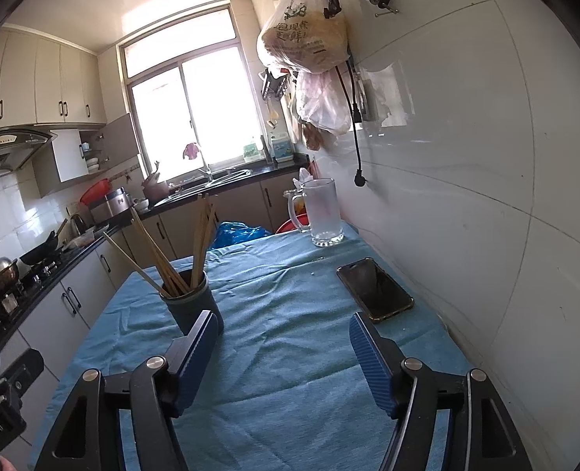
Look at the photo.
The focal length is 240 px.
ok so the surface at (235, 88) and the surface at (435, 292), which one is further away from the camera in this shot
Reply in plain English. the surface at (235, 88)
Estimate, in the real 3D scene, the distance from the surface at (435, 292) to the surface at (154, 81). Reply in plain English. Somewhere around 2.547 meters.
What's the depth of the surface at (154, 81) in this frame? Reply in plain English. Close to 1.656 meters.
